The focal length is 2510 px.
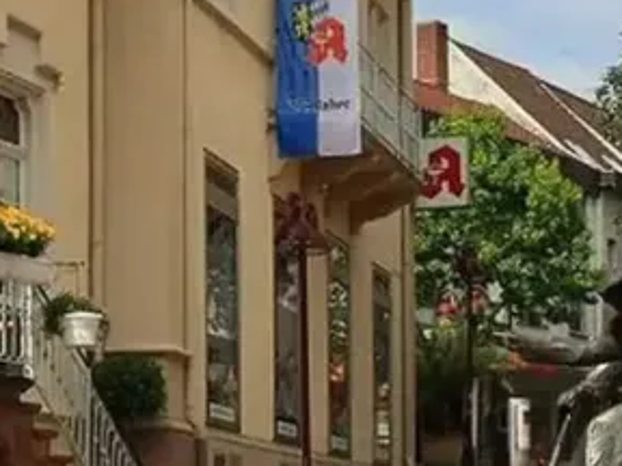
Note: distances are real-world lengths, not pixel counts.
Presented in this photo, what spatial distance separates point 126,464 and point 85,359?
101 centimetres

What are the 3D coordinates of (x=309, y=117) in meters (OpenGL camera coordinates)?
(-0.01, 1.28, -27.84)

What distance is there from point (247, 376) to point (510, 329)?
33.7 m

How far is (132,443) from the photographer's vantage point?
23.4 metres

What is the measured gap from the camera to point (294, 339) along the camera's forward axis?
28891 mm

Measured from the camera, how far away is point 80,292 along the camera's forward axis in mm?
23102

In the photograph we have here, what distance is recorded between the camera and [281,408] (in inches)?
1106

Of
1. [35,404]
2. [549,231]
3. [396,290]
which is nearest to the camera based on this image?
[35,404]

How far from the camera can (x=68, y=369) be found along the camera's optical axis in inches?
819

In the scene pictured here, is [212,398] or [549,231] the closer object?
[212,398]

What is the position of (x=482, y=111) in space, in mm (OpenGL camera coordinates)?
(4443, 3157, -65031)

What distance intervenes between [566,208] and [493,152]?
89.1 inches

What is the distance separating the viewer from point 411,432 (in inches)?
1413

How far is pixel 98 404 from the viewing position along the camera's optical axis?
833 inches

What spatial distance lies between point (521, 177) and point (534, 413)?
917cm

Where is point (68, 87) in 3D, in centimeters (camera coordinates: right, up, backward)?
(-225, 135, -2324)

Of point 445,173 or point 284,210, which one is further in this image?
point 445,173

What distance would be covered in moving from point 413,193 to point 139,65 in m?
10.1

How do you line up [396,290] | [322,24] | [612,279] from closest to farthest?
[612,279] → [322,24] → [396,290]

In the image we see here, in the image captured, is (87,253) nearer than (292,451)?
Yes

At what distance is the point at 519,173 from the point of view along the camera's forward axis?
59.7 m

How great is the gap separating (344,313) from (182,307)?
8861 mm

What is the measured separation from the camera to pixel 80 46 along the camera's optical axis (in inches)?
927
